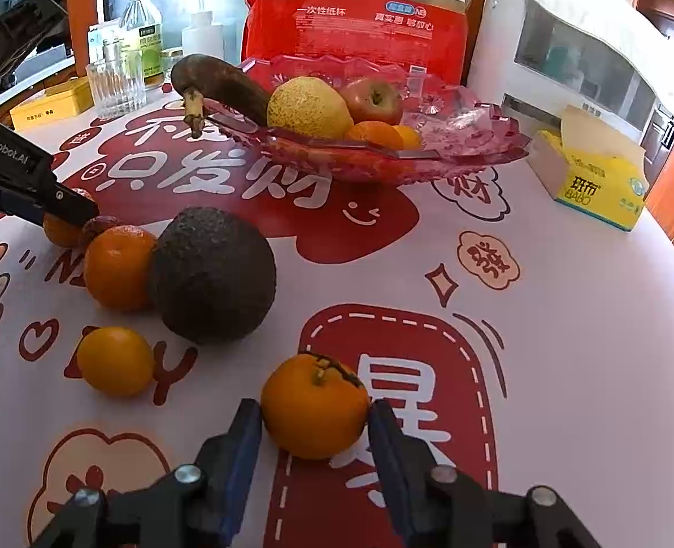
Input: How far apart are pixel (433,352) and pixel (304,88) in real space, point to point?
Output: about 0.192 meters
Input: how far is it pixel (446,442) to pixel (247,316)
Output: about 0.100 meters
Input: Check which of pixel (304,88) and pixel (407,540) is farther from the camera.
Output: pixel (304,88)
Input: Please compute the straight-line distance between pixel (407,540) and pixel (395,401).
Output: about 0.087 meters
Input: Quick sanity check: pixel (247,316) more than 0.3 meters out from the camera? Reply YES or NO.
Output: NO
